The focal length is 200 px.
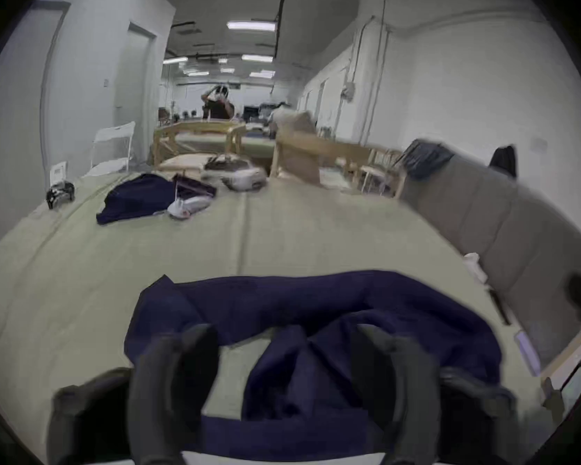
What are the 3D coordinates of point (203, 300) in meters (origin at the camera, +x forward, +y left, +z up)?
(0.231, 0.113, -0.087)

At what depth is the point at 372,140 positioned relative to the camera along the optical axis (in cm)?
320.4

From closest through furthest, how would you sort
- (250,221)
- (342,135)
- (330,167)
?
(250,221) < (330,167) < (342,135)

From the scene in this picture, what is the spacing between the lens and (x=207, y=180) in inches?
27.60

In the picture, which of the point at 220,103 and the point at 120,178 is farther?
the point at 220,103

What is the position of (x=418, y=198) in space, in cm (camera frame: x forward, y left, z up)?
(85.6, -64.5, 17.8)

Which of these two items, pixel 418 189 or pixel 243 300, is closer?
pixel 243 300

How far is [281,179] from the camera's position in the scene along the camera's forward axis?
0.840 m

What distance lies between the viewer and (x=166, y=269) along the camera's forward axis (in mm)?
294

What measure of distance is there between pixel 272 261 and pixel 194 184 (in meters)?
0.389

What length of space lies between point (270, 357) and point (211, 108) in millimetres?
3439

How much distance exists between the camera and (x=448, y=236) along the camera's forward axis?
666 mm

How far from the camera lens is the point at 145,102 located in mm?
2161

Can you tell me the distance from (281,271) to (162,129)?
4.344ft

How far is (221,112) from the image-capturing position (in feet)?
8.617

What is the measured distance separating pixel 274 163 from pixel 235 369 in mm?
1039

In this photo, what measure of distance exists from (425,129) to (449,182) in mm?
2269

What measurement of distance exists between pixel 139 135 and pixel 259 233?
3.431 metres

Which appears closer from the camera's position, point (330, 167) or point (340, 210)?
point (340, 210)

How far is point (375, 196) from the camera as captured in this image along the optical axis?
0.866m

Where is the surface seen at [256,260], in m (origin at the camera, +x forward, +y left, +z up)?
(0.356, 0.061, -0.052)

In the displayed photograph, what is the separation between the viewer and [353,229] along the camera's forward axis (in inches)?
20.70

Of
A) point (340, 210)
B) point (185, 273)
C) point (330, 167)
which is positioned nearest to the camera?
point (185, 273)
